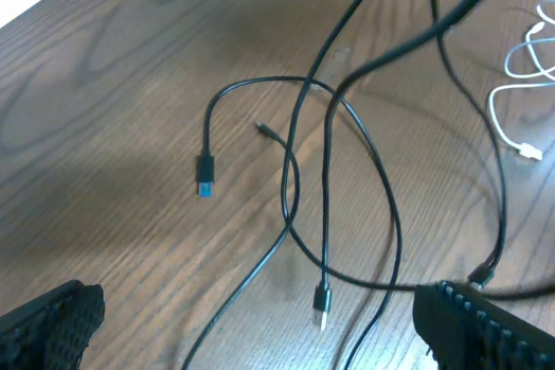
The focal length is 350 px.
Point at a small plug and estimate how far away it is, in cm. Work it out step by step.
Position in the image: (323, 292)
Edges: (322, 283), (322, 330)
Span in the image = 330 − 283 = 47 px
Actual span ≈ 4.0 cm
Depth = focal length × actual span ÷ span in the image = 350 × 4.0 ÷ 47 = 29.8 cm
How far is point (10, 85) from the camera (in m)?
0.340
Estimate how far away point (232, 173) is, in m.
0.344
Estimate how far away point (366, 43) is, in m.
0.431
